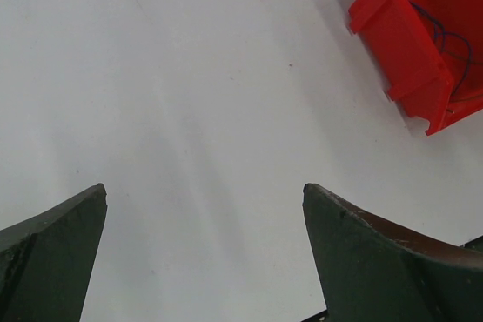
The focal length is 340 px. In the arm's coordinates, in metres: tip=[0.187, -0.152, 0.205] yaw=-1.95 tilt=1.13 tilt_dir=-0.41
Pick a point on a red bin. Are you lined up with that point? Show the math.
Red bin: pixel (429, 51)
Where the gripper would land if lowered vertically: (191, 218)
Error right in the picture: about 0.216 m
Error up in the picture: about 0.145 m
Picture right, in the arm's axes = (cos(yaw), sin(yaw)) = (cos(-1.95), sin(-1.95)) = (-0.370, -0.929)
Picture up, in the arm's axes = (-sin(yaw), cos(yaw)) = (0.929, -0.370)
Move = error right * picture right + error up * picture up = 0.216 * (-0.370, -0.929) + 0.145 * (0.929, -0.370) = (0.055, -0.254) m
Goal = tip + move = (0.187, -0.152) + (0.055, -0.254) = (0.242, -0.406) m
Length of the move = sqrt(0.055^2 + (-0.254)^2) = 0.260 m
Lined up (within 0.02 m)? 0.260 >= 0.02, so no
